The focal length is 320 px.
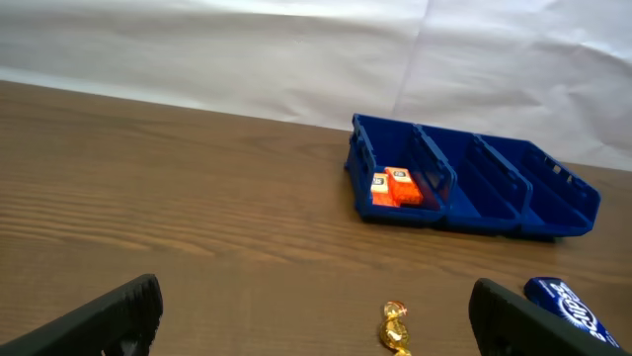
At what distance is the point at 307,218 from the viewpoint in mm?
383

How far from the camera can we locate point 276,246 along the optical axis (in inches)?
13.16

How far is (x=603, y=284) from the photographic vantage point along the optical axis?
374mm

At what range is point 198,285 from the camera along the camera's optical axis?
0.919 ft

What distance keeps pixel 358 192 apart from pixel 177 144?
0.898ft

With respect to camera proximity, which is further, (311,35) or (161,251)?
(311,35)

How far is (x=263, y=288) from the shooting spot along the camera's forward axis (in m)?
0.29

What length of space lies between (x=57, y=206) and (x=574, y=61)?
2.639 ft

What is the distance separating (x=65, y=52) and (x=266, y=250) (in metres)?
0.50

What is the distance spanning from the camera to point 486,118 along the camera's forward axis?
2.016ft

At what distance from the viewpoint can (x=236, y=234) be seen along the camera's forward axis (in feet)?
1.11

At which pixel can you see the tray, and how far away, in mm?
(495, 193), 423 mm

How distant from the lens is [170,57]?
536 millimetres

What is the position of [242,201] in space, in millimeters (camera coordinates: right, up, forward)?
(-80, -27, 387)

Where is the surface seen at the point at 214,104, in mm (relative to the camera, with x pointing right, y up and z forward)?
(-171, 135, 580)

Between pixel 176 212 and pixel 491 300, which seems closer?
pixel 491 300

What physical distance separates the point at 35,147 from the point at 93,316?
0.45 metres

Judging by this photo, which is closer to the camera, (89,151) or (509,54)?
(89,151)
